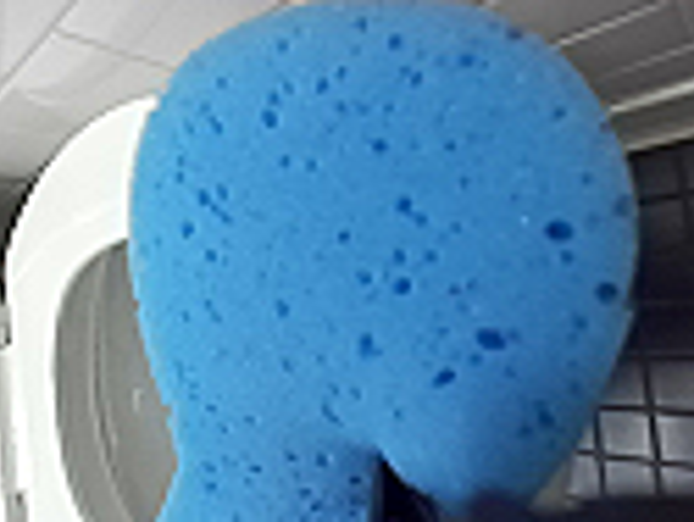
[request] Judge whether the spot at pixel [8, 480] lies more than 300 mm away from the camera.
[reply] Yes
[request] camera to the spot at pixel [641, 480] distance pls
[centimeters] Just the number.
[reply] 49.3
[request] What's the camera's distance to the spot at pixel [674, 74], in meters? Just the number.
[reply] 0.378
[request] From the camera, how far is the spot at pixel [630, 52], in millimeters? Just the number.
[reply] 338
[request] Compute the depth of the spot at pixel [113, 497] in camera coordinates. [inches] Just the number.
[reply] 16.3
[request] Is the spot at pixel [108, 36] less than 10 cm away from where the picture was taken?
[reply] No
